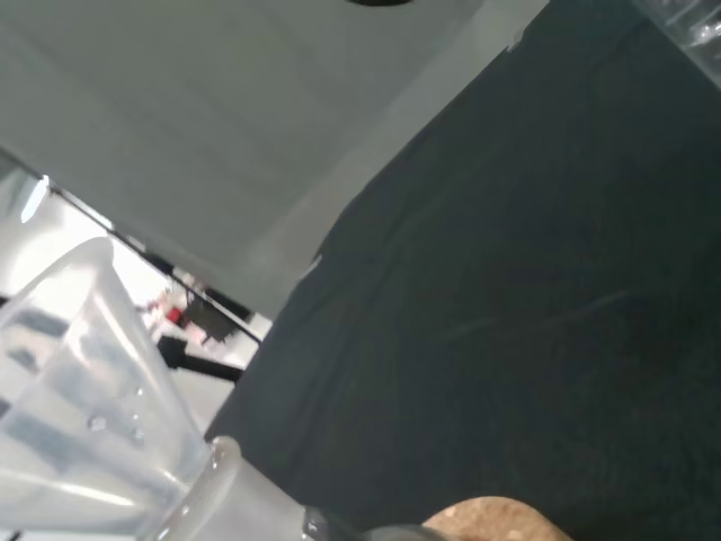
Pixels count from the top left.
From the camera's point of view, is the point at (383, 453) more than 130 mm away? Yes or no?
yes

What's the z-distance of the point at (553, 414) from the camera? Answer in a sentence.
The point at (553, 414) lies at roughly 218 mm from the camera.

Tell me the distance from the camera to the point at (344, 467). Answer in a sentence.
Looking through the camera, the point at (344, 467) is about 323 mm away.

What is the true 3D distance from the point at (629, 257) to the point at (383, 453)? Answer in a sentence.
Measured point to point, the point at (629, 257) and the point at (383, 453) are 132 mm apart.

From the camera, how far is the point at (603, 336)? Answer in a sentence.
From the lens, the point at (603, 336) is about 225 mm away.

